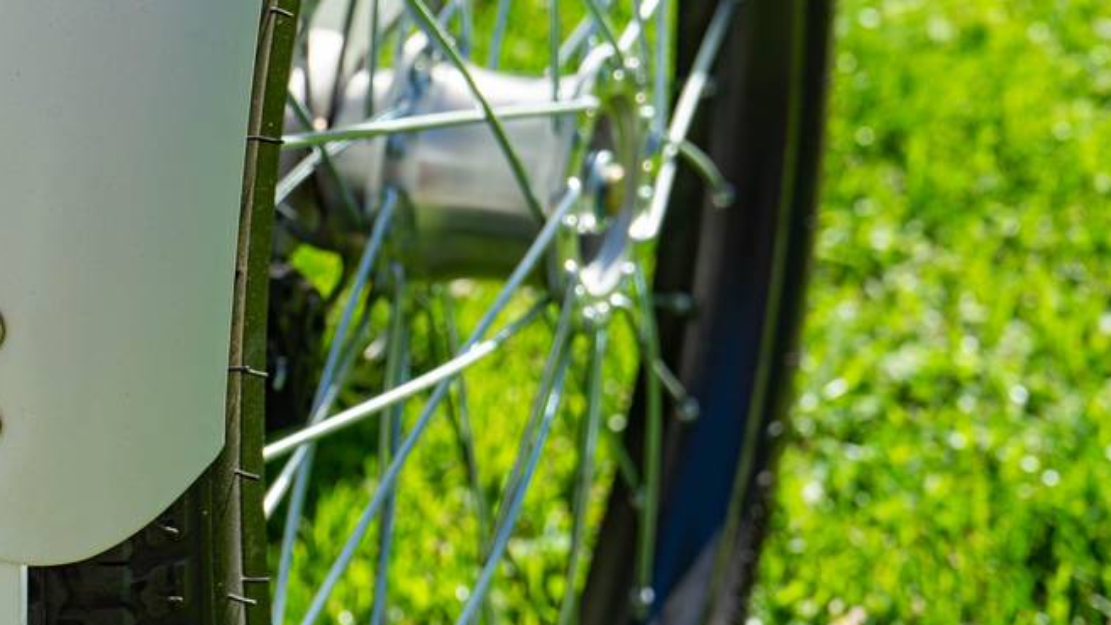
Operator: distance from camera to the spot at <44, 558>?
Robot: 27.6in.
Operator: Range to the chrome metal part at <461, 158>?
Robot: 37.9in.
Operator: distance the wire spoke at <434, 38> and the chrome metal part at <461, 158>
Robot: 4.7in.
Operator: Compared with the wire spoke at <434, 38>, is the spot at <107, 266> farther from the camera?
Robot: No.
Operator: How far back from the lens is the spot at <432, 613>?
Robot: 45.8in.
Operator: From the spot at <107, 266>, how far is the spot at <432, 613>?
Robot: 19.9in.
